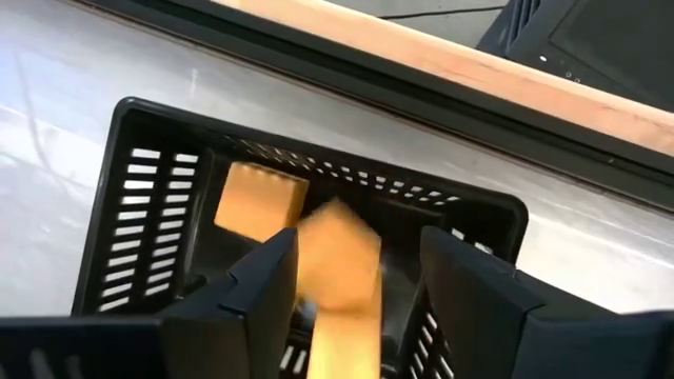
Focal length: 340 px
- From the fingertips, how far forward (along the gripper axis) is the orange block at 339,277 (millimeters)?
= 21
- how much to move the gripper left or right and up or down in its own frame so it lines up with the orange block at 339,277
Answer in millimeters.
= 9 left; 28 down
